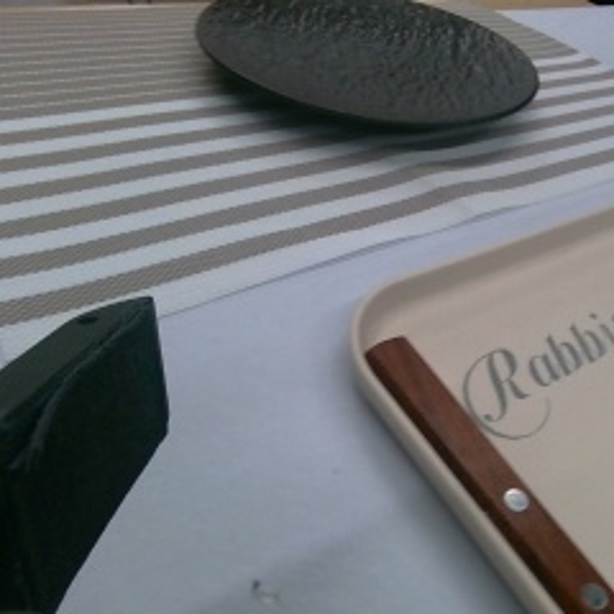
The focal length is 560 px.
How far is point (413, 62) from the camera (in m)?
0.36
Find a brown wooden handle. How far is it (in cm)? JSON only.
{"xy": [464, 461], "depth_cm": 14.8}
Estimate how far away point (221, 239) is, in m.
0.22
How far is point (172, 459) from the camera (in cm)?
15.1
